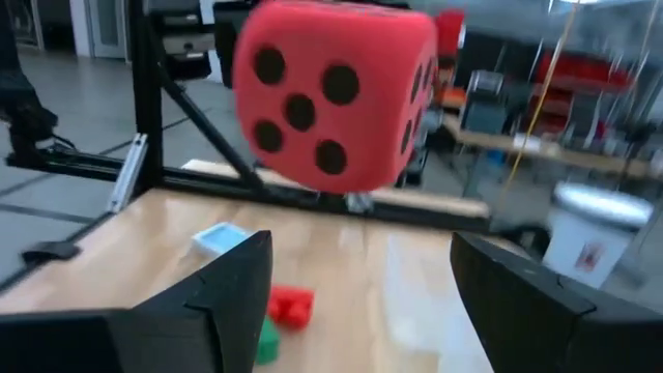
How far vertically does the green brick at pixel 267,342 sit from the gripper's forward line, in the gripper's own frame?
down 20.7 cm
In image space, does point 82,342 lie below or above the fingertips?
below
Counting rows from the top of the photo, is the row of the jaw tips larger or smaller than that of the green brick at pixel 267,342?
smaller
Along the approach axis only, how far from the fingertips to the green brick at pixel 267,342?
16.3 cm
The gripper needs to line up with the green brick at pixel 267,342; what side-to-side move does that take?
left 7.7 cm
